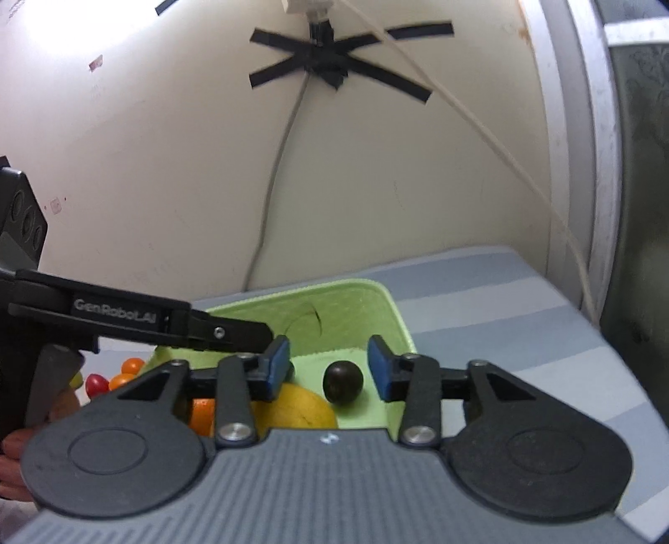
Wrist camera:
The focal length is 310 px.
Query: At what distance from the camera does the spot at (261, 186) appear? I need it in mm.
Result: around 348 mm
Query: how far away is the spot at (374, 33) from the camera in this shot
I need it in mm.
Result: around 264 mm
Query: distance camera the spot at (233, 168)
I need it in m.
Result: around 0.342 m
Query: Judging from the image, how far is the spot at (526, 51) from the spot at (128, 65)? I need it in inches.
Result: around 19.6 in
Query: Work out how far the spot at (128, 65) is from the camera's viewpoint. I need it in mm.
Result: around 289 mm
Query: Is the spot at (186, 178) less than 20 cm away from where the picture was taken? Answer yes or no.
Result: no
